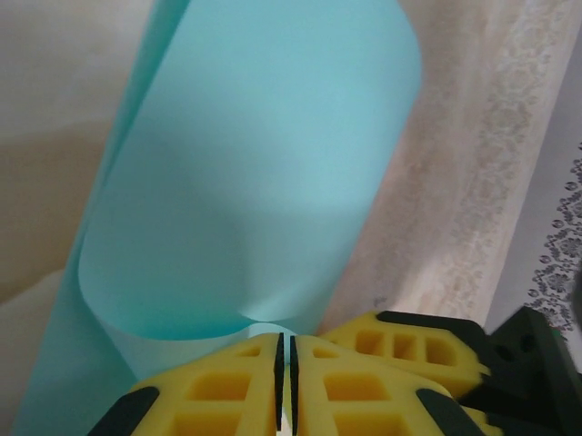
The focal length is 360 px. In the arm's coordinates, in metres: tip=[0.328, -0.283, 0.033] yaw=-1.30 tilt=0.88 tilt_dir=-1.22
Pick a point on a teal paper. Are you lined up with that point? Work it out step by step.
Teal paper: pixel (264, 111)
Spot straight below the gripper: (239, 322)
Error right in the image ≈ 0.010 m
Error up in the image ≈ 0.058 m
Image right, in the arm's axes = (cos(yaw), sin(yaw)) = (cos(-1.30), sin(-1.30)) = (0.267, -0.964)
Image up, in the arm's axes = (-sin(yaw), cos(yaw)) = (0.964, 0.267)
Move = error right * image right + error up * image up = 0.010 * (0.267, -0.964) + 0.058 * (0.964, 0.267) = (0.059, 0.006) m
Target = tip + move = (0.328, -0.283) + (0.059, 0.006) = (0.387, -0.277) m
Distance to move = sqrt(0.059^2 + 0.006^2) = 0.059 m
Lined up (within 0.02 m)? 0.059 >= 0.02, so no
